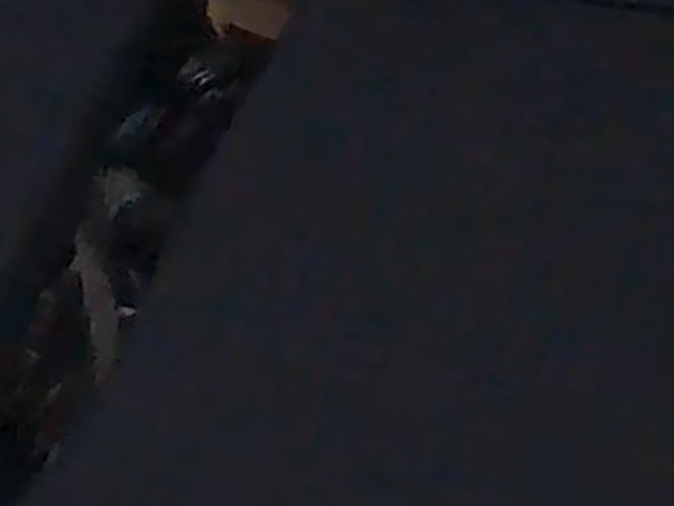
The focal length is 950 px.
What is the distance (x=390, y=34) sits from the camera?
1031 mm

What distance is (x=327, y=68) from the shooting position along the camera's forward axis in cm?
104.8

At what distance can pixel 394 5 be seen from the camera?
102.4 centimetres

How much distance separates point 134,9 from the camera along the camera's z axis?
105.0 centimetres

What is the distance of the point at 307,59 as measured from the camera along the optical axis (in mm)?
1048

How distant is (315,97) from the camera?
1.057m

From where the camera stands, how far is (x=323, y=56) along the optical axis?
3.427 ft

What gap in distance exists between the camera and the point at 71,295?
2.609 feet

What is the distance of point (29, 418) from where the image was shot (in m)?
0.800
